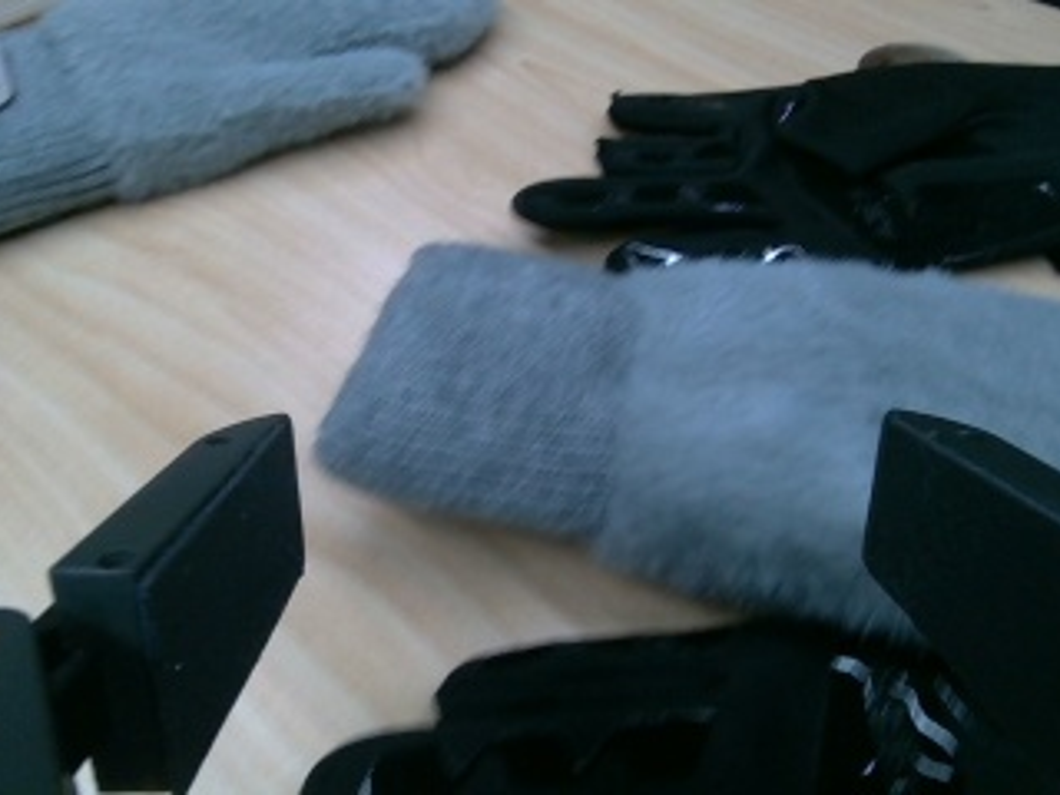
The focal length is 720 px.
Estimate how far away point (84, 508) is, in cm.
18.2
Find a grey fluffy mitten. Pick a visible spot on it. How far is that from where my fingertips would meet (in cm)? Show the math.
Where the fingertips would meet: at (575, 439), depth ≈ 11.2 cm
Grey fluffy mitten: at (634, 412), depth ≈ 15.7 cm
Ahead = object depth - fingertip depth = 15.7 - 11.2 = 4.5 cm
Right of the fingertips ≈ 1.6 cm
Down from the fingertips ≈ -0.3 cm
Straight-line distance = √(ahead² + right² + down²) = √(4.5² + 1.6² + (-0.3)²) = 4.8 cm
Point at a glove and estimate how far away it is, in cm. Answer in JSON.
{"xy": [94, 107], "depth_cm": 23.2}
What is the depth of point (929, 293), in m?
0.17
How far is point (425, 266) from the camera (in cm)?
17.9
